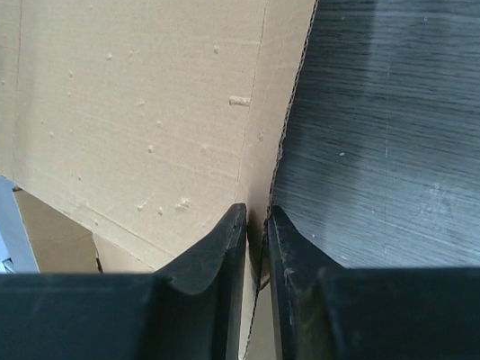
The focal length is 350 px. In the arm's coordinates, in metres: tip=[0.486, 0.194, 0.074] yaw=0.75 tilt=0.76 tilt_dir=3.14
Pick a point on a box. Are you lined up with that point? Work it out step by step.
Box: pixel (138, 67)
Where the gripper would land if it went straight down: (315, 166)
Error right in the image: about -0.107 m
Error up in the image: about 0.049 m
Image right, in the arm's axes = (cos(yaw), sin(yaw)) = (cos(0.75), sin(0.75)) = (0.732, 0.682)
Image up, in the arm's axes = (-sin(yaw), cos(yaw)) = (-0.682, 0.732)
Move = error right * image right + error up * image up = -0.107 * (0.732, 0.682) + 0.049 * (-0.682, 0.732) = (-0.112, -0.037) m
Target = tip + move = (0.486, 0.194) + (-0.112, -0.037) = (0.374, 0.157) m
Length of the move = sqrt((-0.112)^2 + (-0.037)^2) = 0.118 m
Lined up (within 0.02 m)? 0.118 >= 0.02, so no
